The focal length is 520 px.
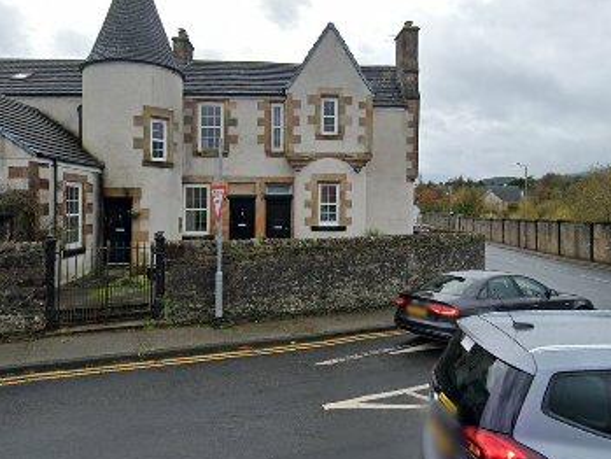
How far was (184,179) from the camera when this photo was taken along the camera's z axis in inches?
863

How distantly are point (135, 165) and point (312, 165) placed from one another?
7.32 meters

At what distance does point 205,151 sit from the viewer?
21.9 m

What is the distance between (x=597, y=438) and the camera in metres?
3.26

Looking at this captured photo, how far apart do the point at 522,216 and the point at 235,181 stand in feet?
124

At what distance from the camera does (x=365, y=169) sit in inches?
889

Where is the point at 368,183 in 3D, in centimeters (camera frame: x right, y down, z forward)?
(282, -211, 2340)

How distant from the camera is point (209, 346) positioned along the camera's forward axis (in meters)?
10.1

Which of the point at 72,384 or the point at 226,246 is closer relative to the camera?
the point at 72,384

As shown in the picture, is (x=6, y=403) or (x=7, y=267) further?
(x=7, y=267)

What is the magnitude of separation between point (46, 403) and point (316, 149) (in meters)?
16.1

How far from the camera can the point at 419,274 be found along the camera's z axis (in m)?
14.6

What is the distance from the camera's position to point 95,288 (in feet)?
40.0

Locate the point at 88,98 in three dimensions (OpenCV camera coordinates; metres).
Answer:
(-7.57, -4.56, 17.85)

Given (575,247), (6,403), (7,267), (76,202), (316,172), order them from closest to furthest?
1. (6,403)
2. (7,267)
3. (76,202)
4. (316,172)
5. (575,247)

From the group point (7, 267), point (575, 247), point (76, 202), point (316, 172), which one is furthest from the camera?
point (575, 247)

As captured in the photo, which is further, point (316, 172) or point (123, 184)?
point (316, 172)

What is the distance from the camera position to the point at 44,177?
560 inches

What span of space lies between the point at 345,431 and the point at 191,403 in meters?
2.26

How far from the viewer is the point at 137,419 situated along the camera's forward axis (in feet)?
22.2

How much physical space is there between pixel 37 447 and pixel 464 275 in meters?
7.48

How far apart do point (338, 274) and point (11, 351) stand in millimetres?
7246

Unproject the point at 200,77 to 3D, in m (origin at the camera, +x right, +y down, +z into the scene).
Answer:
(-4.66, -6.72, 22.71)
